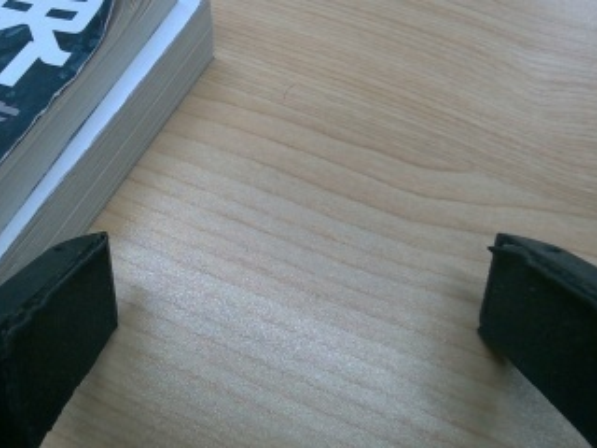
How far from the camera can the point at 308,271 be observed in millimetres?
107

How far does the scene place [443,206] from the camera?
11.9cm

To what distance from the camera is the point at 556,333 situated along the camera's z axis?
0.241ft

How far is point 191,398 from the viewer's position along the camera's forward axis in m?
0.090

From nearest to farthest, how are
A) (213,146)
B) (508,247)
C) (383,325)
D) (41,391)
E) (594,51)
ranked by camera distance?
(41,391)
(508,247)
(383,325)
(213,146)
(594,51)

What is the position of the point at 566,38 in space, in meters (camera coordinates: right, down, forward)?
(0.096, -0.067, 0.155)

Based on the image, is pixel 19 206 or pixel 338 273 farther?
pixel 338 273

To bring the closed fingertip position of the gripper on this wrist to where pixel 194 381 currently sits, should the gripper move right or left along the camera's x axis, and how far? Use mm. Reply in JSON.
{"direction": "left", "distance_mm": 23}

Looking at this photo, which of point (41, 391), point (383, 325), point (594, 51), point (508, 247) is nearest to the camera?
point (41, 391)

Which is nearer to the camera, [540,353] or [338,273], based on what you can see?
[540,353]

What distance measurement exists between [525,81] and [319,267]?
0.100 m

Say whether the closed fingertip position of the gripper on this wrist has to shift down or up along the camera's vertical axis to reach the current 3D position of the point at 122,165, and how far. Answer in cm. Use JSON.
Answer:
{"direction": "up", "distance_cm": 2.5}

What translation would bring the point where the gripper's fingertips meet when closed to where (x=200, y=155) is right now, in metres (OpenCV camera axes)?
(-0.028, -0.029, 0.008)

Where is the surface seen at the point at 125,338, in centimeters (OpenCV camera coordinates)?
(-4.2, 2.8, 9.5)

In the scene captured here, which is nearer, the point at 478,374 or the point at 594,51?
the point at 478,374

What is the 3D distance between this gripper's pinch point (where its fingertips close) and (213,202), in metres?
0.027

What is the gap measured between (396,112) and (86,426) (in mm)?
122

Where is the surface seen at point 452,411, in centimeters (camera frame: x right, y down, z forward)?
(3.5, 4.3, 9.5)

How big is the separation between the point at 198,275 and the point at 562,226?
0.332 feet

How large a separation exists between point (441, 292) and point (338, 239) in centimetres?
2.9

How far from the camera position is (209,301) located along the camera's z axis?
10.1 cm

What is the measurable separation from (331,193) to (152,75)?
0.060 metres

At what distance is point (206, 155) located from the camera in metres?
0.120

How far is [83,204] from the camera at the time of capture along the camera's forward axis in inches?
3.95

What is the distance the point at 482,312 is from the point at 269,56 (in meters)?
0.105

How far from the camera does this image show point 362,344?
3.92 inches

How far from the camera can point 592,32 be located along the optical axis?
0.157 meters
